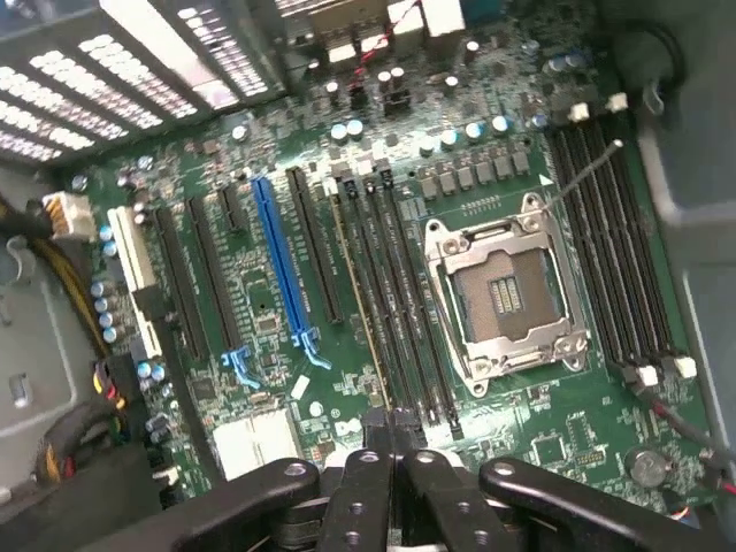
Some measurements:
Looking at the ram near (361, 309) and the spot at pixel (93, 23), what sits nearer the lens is the spot at pixel (93, 23).
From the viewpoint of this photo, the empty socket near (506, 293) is 10.0 in away.
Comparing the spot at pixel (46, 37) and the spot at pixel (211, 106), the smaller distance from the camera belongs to the spot at pixel (46, 37).
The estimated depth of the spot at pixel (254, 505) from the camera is 3.4 in.
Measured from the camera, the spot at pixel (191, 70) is 8.2 in away.
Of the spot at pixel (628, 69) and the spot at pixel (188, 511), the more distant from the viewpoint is the spot at pixel (628, 69).
